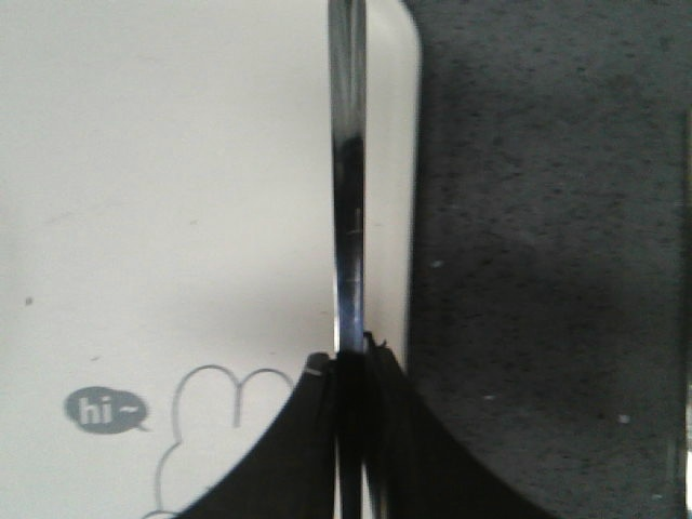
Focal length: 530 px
The image puts the spot at pixel x=393, y=452 at a depth of 7.6 cm.
The spot at pixel x=146, y=355 appears at a camera distance of 21.0 cm.
Looking through the camera, the spot at pixel x=319, y=17 is about 21.6 cm away.
The range from the camera to the spot at pixel x=222, y=158 is 21.3 cm.
The camera is separated from the spot at pixel x=359, y=200 by 10.2 cm.
The depth of the spot at pixel x=542, y=247 is 21.4 cm.
The z-distance from the camera to the spot at pixel x=51, y=393 is 20.9 cm.
